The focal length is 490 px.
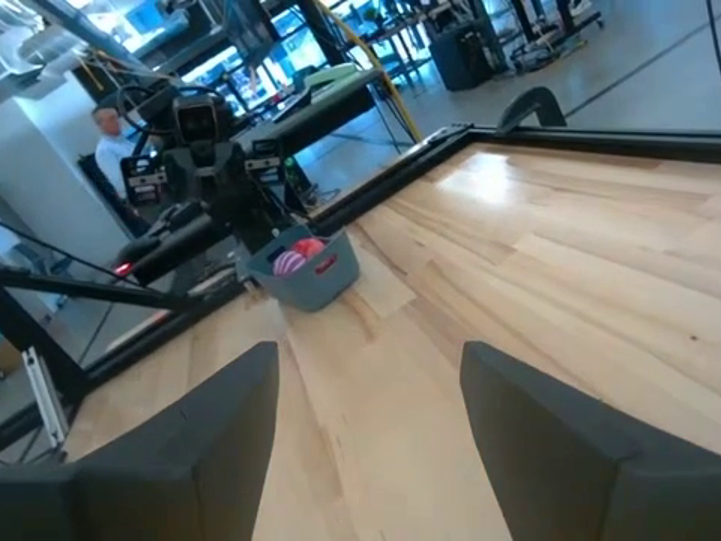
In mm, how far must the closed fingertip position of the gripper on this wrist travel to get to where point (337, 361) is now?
347

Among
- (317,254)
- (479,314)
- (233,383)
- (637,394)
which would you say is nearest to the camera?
(233,383)

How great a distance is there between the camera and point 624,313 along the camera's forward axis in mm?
329

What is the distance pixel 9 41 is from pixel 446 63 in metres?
4.047

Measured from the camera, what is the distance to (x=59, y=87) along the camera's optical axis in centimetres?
482.3

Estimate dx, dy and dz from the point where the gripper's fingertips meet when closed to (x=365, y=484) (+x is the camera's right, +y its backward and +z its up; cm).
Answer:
(-0.1, -20.2, -11.9)

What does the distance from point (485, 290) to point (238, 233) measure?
0.413 m

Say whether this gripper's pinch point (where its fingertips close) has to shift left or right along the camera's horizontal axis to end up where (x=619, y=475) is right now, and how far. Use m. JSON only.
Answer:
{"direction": "right", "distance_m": 0.027}

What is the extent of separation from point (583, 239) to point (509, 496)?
0.376m

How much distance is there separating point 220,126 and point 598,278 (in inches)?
16.96

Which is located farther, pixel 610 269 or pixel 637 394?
pixel 610 269

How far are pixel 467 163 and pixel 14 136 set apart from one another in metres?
5.711

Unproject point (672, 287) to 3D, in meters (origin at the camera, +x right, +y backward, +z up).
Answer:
(0.204, -0.328, -0.011)

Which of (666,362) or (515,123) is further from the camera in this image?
(515,123)

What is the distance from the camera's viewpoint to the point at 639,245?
37.7cm

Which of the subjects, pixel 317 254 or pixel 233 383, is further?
pixel 317 254

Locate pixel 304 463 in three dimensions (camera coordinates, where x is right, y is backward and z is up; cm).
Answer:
(-4.2, -35.6, -14.4)

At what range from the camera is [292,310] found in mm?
597

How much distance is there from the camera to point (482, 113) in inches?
152.58

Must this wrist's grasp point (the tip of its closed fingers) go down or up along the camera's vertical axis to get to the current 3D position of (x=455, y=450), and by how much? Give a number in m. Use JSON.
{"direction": "down", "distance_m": 0.092}

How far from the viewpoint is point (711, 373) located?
10.48 inches

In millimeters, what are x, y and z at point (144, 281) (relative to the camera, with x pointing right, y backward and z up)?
(-509, -1111, -27)

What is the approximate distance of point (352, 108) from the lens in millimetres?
1045

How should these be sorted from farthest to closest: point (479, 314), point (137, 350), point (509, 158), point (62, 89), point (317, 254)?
point (62, 89) → point (137, 350) → point (509, 158) → point (317, 254) → point (479, 314)

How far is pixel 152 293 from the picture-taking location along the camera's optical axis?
70.8cm

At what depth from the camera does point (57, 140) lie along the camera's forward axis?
16.220 feet

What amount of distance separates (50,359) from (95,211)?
5255 mm
